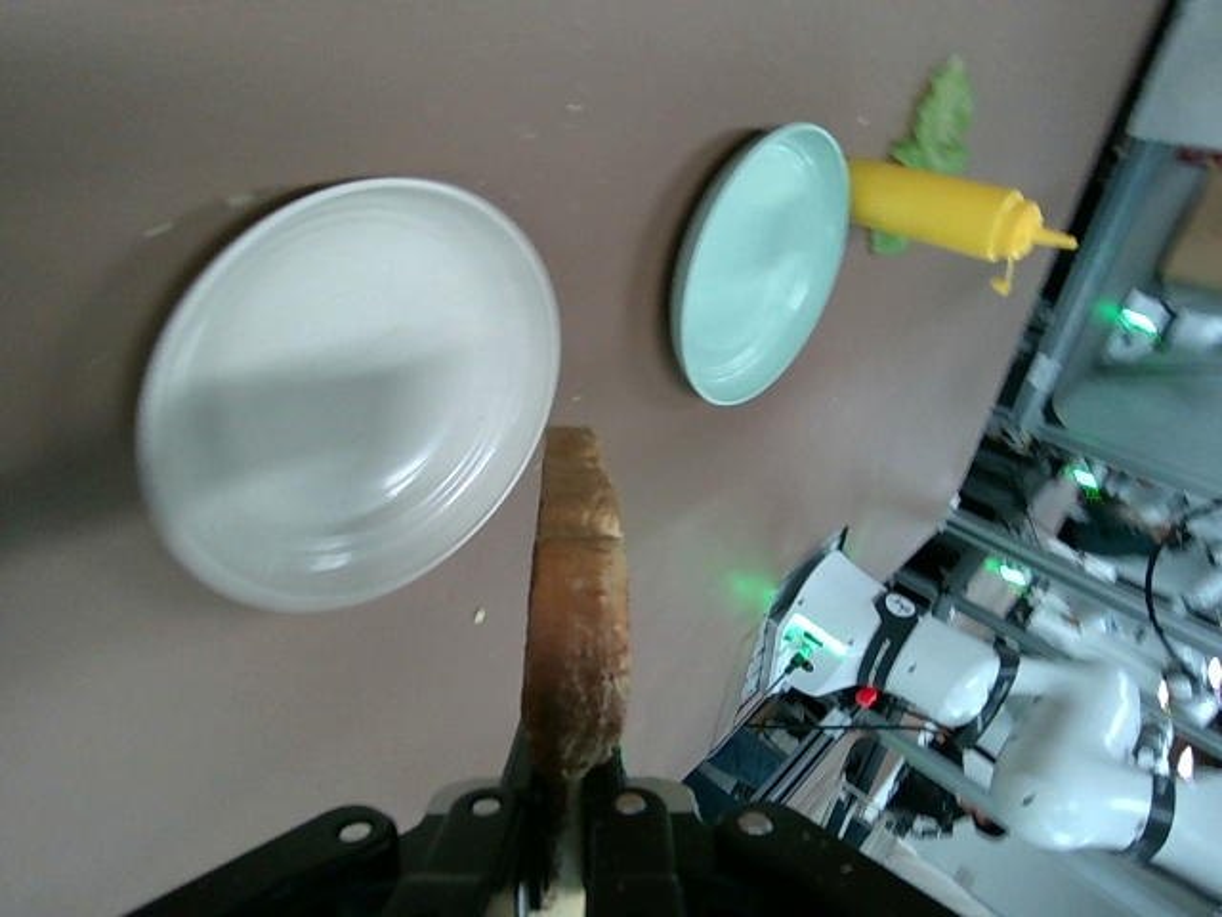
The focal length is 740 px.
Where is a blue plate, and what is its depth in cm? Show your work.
Location: (760, 249)
Opposite edges: (712, 402), (804, 125)
Span in pixels = sqrt((804 - 712)**2 + (402 - 125)**2) = 292 px
True span ~ 19.7 cm
Distance from the camera = focal length * true span / span in pixels = 740 * 19.7 / 292 = 49.9 cm
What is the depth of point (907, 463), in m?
1.143
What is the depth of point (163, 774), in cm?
35.4
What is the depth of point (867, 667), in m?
0.921
